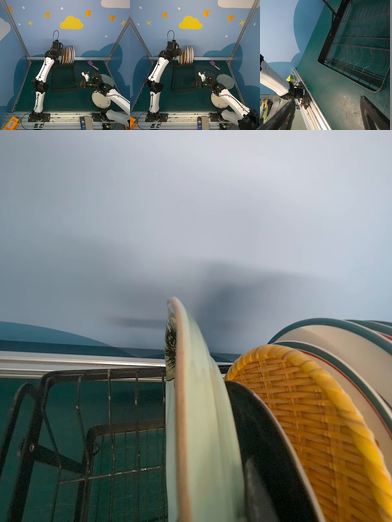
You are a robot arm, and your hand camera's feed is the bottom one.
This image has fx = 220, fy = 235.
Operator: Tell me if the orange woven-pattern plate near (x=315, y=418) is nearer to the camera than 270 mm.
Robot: yes
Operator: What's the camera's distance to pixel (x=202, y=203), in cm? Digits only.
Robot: 22.8
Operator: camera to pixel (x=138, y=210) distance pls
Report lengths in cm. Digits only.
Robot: 23.6
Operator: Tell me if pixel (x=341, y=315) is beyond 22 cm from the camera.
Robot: yes
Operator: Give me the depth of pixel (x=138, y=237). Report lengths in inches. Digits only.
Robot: 10.2
